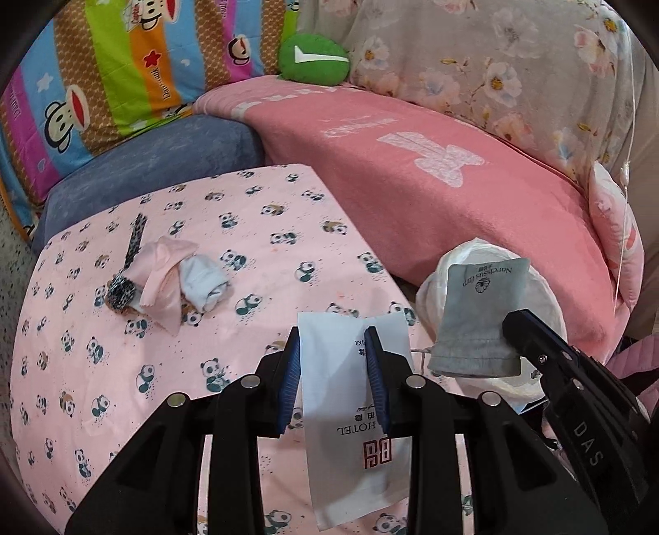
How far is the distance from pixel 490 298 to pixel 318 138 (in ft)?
1.636

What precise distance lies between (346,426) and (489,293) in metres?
0.121

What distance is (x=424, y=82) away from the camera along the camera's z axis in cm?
79.0

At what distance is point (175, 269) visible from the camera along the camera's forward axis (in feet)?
0.717

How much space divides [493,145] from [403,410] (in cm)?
91.0

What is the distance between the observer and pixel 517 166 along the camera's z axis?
57.6cm

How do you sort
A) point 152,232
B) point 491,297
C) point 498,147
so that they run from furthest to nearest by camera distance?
1. point 498,147
2. point 152,232
3. point 491,297

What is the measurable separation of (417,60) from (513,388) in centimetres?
112.0

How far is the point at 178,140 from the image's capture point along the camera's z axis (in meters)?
0.587

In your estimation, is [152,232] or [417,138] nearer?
[152,232]

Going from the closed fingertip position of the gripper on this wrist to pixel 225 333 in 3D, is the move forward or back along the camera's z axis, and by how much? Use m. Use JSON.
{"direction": "forward", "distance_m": 0.107}

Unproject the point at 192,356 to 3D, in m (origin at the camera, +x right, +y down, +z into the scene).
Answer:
(-0.144, 0.087, 0.216)

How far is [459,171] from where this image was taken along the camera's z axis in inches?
18.34

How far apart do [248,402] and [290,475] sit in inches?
6.38

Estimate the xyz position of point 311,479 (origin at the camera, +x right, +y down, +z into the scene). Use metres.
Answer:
(-0.010, 0.091, 0.082)

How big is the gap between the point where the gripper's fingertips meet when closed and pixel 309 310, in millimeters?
141

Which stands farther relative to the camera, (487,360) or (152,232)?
(152,232)

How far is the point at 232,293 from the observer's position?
271mm

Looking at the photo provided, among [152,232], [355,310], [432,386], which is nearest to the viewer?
[432,386]

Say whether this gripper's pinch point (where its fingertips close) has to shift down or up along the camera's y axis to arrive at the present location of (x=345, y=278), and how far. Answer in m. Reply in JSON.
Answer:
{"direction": "up", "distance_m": 0.025}

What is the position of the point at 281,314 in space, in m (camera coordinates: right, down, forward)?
(-0.056, 0.047, 0.261)

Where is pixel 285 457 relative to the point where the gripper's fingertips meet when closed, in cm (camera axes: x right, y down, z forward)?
(-4.3, 12.4, 4.0)

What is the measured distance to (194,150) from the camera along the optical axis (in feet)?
1.836

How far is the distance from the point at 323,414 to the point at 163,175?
26.09 inches

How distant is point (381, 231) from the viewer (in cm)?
52.1

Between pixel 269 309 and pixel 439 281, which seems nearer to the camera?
pixel 269 309

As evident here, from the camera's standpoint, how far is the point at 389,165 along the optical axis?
44.2 cm
